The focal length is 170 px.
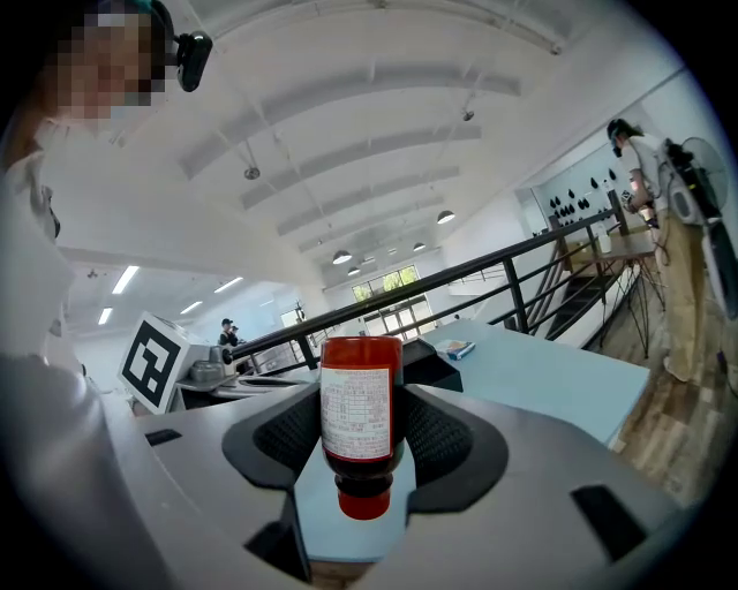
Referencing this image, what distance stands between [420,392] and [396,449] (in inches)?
1.43

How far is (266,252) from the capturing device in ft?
12.541

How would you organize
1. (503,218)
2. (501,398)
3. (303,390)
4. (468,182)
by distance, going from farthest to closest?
(468,182) > (503,218) > (501,398) > (303,390)

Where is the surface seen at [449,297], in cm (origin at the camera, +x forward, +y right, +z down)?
(643.3, 322.3, -6.5)

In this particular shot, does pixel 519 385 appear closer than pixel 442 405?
No

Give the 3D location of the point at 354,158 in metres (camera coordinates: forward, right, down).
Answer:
(2.841, -0.236, -2.752)

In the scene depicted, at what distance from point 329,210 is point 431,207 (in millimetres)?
3677

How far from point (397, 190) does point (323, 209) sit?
6.632 ft

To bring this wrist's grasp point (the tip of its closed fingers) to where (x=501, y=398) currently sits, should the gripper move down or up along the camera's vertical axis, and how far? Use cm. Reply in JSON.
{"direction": "down", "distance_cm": 14.2}

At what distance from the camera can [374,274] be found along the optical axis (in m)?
7.077

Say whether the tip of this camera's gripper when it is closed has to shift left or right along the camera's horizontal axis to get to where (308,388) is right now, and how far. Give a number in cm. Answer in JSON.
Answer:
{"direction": "left", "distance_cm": 2.4}

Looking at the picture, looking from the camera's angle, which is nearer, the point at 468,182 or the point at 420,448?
the point at 420,448

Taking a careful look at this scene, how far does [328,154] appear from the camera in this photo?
2.682m

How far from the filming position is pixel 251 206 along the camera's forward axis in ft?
9.410

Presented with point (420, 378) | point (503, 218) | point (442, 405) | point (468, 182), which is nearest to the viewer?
point (442, 405)

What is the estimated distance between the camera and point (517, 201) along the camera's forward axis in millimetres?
3056

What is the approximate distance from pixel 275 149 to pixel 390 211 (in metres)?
3.915

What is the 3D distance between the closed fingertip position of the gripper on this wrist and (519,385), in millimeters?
382

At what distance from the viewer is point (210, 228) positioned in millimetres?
2101

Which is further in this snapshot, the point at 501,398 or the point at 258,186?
the point at 258,186

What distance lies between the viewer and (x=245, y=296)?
4.720 meters

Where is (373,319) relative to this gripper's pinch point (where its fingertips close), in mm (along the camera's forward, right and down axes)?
(7612, 288, 854)

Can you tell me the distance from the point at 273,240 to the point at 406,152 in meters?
3.932

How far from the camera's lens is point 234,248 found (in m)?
2.664

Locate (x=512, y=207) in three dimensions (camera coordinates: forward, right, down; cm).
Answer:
(325.5, 359.5, -226.3)

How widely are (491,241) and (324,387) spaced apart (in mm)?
5870

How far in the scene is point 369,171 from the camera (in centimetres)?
339.9
